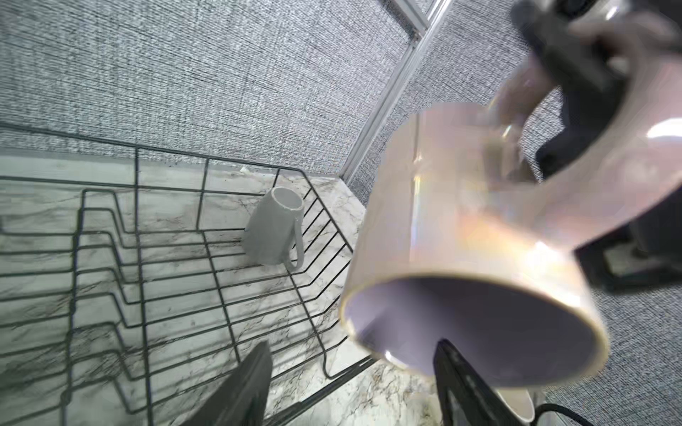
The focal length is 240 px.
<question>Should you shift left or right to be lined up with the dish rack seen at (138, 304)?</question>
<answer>Left</answer>
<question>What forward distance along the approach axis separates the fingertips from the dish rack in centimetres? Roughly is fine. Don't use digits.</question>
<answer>Fifteen centimetres</answer>
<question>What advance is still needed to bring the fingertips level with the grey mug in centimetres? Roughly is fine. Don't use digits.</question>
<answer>Twenty-five centimetres</answer>
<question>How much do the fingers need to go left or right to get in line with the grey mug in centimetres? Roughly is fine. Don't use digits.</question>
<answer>Eleven centimetres left</answer>
